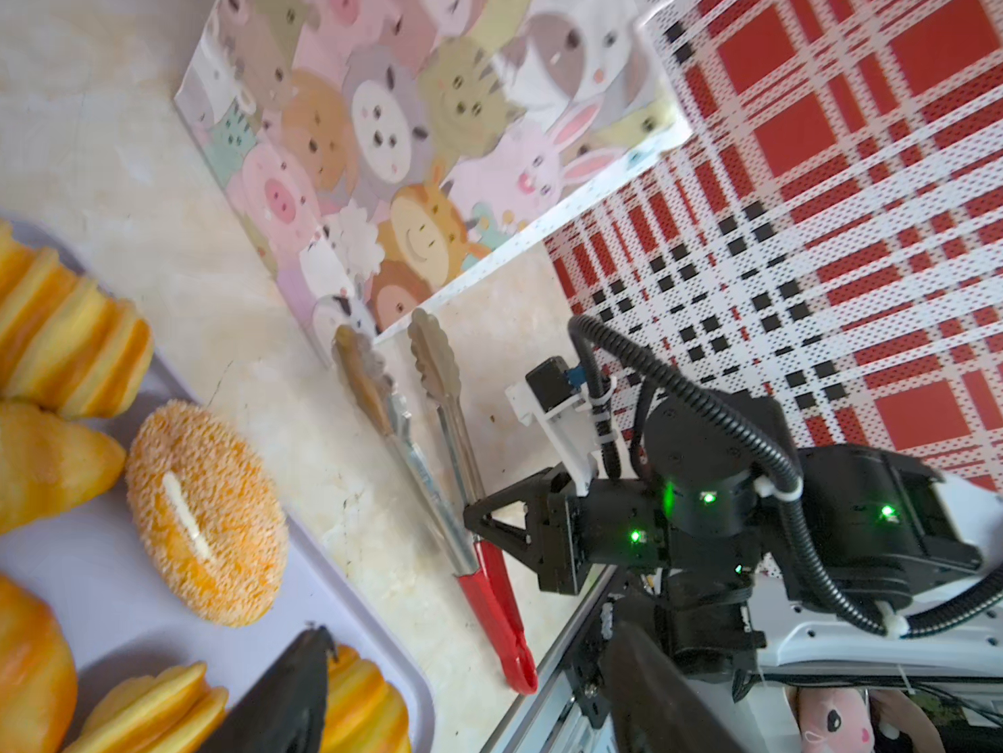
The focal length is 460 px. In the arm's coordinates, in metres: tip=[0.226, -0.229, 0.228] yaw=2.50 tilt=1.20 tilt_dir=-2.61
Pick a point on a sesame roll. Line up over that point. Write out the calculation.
Sesame roll: at (204, 512)
Where the gripper would land: (182, 688)
Gap right in the image ≈ -0.015 m (as if seen from straight overhead; perspective puts the point's pixel right of the landing spot)
Gap up in the image ≈ 0.066 m
Image right, in the arm's axes = (cos(yaw), sin(yaw)) = (cos(2.50), sin(2.50)) = (-0.801, 0.598)
Image up, in the arm's axes = (-sin(yaw), cos(yaw)) = (-0.598, -0.801)
Move = gap right × image right + gap up × image up = -0.015 × (-0.801, 0.598) + 0.066 × (-0.598, -0.801) = (-0.027, -0.062) m
Target = tip + move = (0.226, -0.229) + (-0.027, -0.062) = (0.199, -0.291) m
Distance to move = √((-0.027)² + (-0.062)²) = 0.068 m
Lined up to begin with (within 0.02 m)? 0.068 ≥ 0.02, so no
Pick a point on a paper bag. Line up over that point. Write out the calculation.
Paper bag: at (394, 133)
Where the gripper would land: (182, 688)
Gap right in the image ≈ -0.002 m
Gap up in the image ≈ 0.250 m
Image right, in the arm's axes = (cos(yaw), sin(yaw)) = (cos(2.50), sin(2.50)) = (-0.801, 0.598)
Image up, in the arm's axes = (-sin(yaw), cos(yaw)) = (-0.598, -0.801)
Move = gap right × image right + gap up × image up = -0.002 × (-0.801, 0.598) + 0.250 × (-0.598, -0.801) = (-0.148, -0.201) m
Target = tip + move = (0.226, -0.229) + (-0.148, -0.201) = (0.078, -0.430) m
Distance to move = √((-0.148)² + (-0.201)²) = 0.250 m
Lined up to begin with (within 0.02 m)? 0.250 ≥ 0.02, so no
